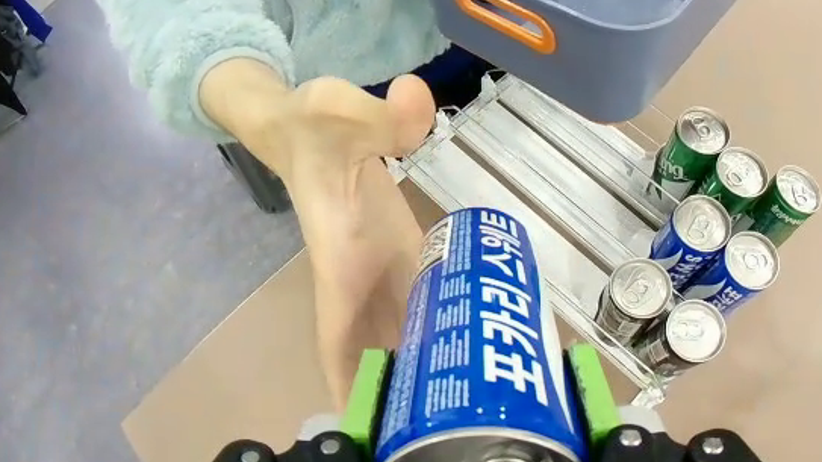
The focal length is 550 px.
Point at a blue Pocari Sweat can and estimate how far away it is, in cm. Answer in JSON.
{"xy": [482, 450], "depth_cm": 10.1}
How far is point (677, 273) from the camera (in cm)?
46.9
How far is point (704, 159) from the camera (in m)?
0.468
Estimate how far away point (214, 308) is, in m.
1.465
